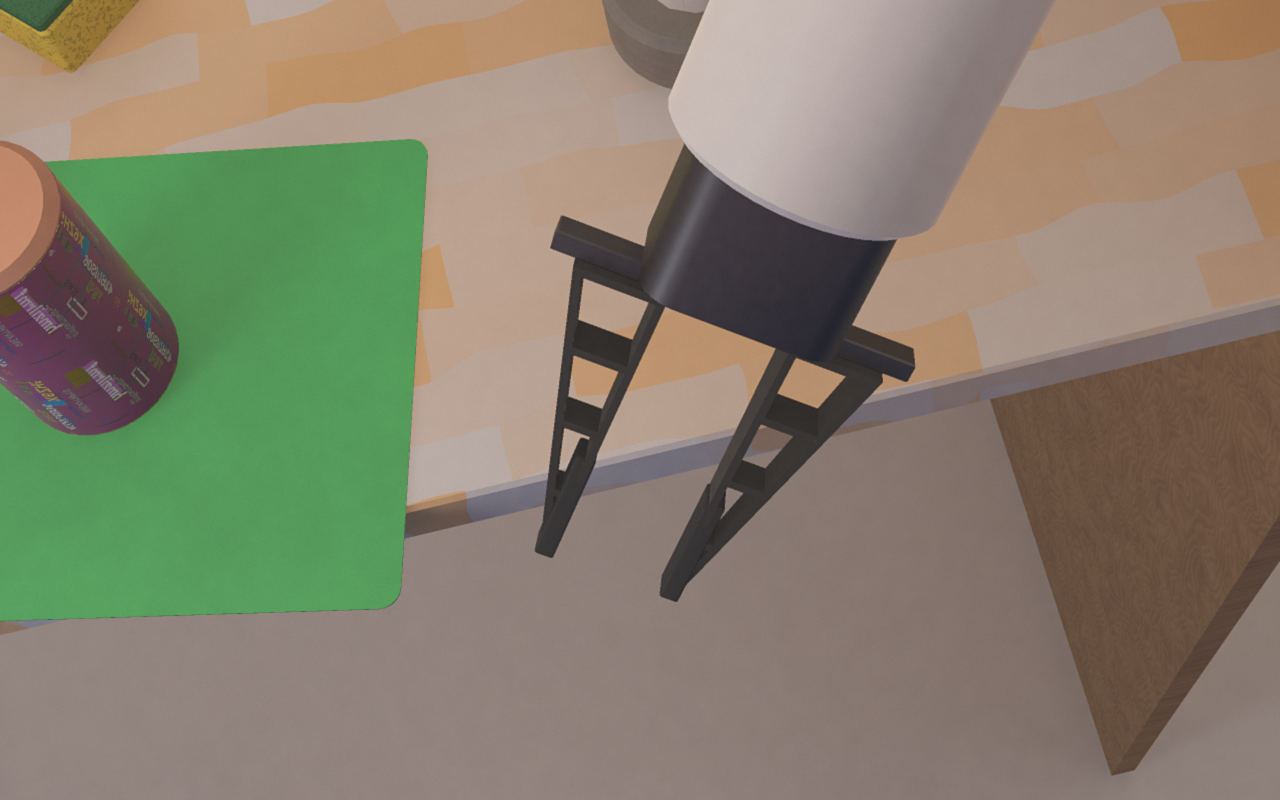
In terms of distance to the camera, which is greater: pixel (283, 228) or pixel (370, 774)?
pixel (370, 774)
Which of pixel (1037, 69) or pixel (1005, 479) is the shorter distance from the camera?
pixel (1037, 69)
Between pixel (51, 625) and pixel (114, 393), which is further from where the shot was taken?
pixel (51, 625)
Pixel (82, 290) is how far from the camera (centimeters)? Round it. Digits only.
61
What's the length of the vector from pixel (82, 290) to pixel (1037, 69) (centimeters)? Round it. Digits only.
38
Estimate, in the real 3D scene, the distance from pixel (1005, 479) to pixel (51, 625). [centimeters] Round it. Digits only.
90
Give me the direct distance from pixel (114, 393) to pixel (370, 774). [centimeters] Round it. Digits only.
94
